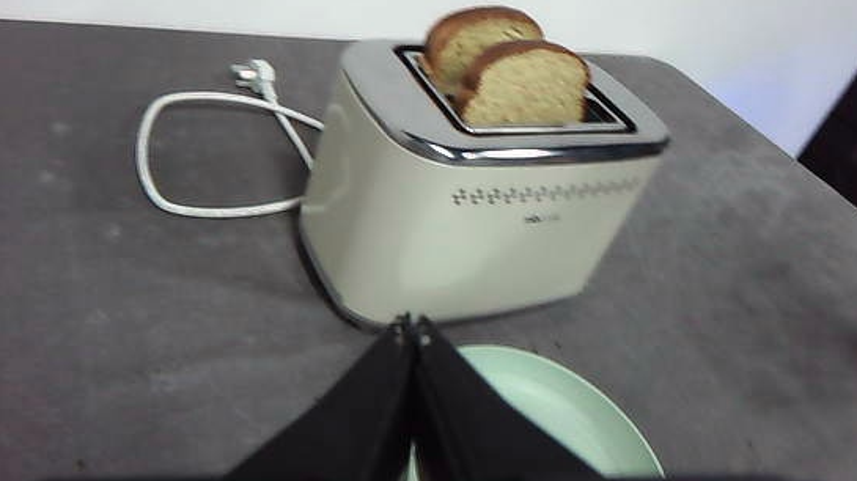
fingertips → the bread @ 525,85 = 14.9 in
